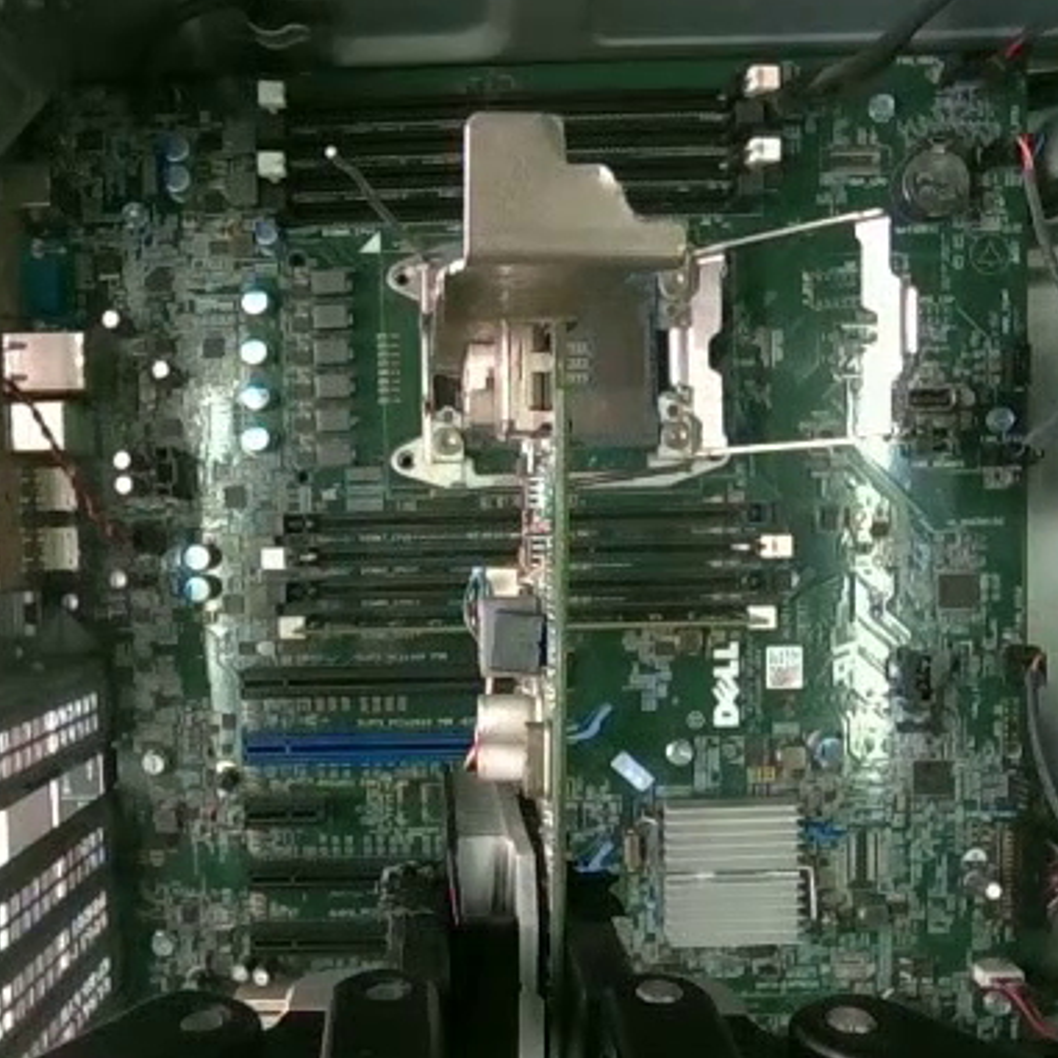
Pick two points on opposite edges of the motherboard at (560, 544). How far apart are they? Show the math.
True size ≈ 29.5 cm
Edges: (29, 544), (1023, 544)
Size in the image = 1023 - 29 = 994 px
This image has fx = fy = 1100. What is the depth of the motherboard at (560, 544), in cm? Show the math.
Distance from the camera = focal length × true size / size in the image = 1100 × 29.5 / 994 = 32.6 cm
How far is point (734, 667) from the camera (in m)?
0.331
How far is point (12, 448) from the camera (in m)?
0.307
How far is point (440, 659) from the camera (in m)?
0.332
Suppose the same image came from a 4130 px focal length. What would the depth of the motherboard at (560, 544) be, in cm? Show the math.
Distance from the camera = focal length × true size / size in the image = 4130 × 29.5 / 994 = 122.6 cm
